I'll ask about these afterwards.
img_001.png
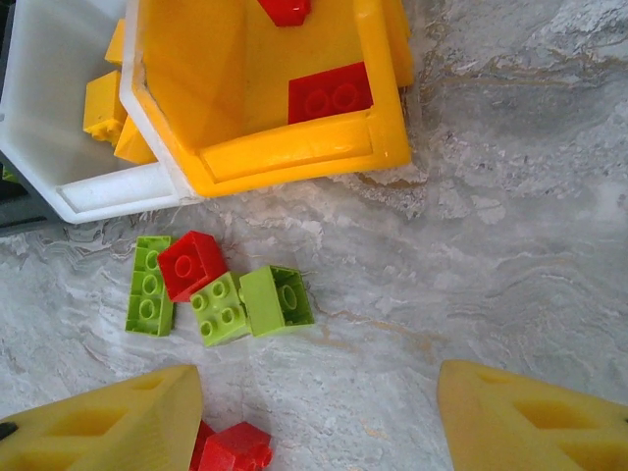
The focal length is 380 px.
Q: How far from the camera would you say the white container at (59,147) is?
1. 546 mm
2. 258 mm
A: 2
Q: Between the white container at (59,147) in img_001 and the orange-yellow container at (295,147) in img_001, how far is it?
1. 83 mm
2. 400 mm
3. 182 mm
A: 3
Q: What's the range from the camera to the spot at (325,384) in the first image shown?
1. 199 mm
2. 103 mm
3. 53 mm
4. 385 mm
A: 1
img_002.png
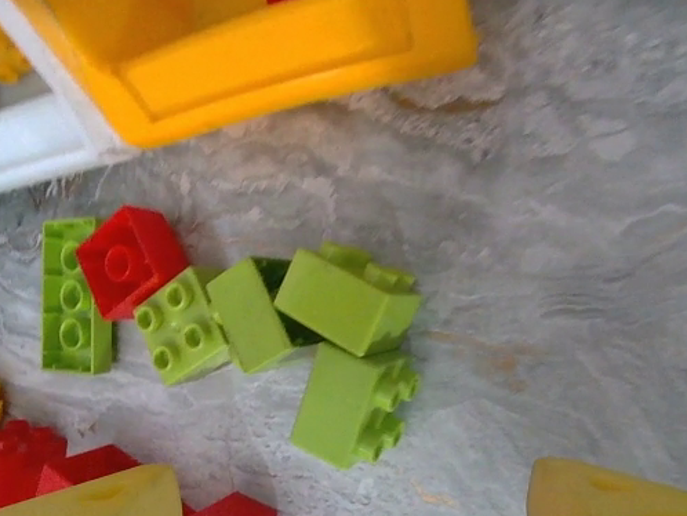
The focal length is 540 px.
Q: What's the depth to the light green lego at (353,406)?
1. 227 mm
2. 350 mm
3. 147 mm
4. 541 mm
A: 3
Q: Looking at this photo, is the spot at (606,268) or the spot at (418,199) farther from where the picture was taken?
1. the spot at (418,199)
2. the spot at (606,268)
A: 1
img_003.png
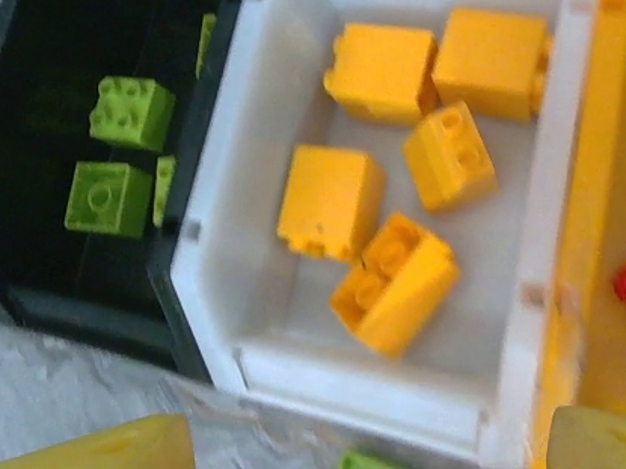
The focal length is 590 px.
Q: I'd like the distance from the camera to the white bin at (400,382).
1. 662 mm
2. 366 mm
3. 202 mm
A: 3
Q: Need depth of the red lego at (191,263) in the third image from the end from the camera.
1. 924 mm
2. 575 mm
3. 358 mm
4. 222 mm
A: 4
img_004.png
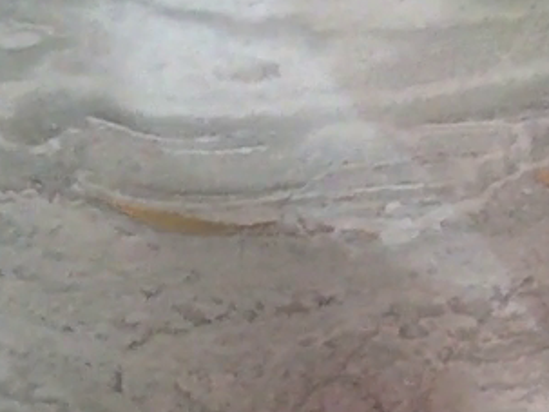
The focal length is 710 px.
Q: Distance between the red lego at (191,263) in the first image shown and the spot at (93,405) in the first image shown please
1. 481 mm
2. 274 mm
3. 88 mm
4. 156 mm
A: 4
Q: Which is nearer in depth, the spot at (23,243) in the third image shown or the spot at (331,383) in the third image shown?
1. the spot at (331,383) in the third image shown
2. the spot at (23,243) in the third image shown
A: 1
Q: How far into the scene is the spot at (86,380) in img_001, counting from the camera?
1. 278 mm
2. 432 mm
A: 1
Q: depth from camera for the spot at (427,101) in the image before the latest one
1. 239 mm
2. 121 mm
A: 1
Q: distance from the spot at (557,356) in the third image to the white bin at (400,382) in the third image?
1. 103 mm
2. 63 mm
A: 2
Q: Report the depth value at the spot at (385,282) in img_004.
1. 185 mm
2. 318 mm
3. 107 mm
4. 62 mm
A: 3
